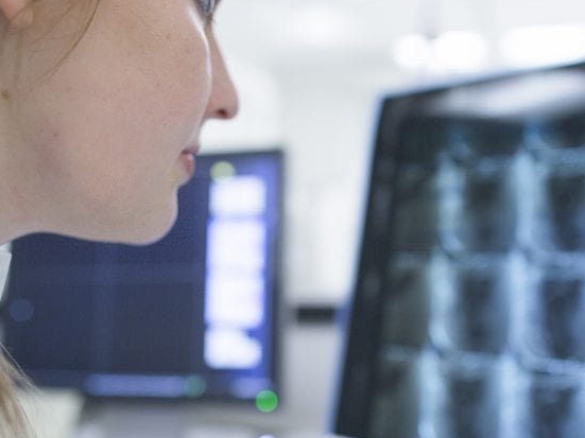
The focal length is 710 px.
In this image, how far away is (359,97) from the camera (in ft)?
21.8

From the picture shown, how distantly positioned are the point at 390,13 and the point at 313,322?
3.96m

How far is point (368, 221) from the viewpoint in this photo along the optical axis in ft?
2.66

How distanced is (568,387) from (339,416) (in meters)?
0.25

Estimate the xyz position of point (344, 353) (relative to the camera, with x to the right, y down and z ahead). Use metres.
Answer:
(0.06, 0.15, 0.78)

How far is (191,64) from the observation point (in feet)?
1.87

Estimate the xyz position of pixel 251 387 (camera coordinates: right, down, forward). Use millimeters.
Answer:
(-65, 269, 1132)

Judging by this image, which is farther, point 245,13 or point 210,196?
point 245,13

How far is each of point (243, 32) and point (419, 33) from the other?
4228 mm

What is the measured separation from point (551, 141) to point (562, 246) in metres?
0.11

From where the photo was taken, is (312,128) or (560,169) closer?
(560,169)

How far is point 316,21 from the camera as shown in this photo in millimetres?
5321

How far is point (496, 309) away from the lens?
720mm

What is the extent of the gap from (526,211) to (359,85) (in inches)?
238

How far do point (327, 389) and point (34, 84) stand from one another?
1.01 m

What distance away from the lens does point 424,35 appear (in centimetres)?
146

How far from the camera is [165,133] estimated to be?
0.57 metres

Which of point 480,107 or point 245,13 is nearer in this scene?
point 480,107

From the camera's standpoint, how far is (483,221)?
0.75m

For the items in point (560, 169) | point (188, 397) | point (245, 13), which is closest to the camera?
point (560, 169)

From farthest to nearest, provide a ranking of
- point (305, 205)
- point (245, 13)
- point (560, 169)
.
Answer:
point (245, 13), point (305, 205), point (560, 169)

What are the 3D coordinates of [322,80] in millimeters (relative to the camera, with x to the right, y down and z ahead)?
(281, -1273, 6585)

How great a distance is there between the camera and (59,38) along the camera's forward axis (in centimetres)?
52
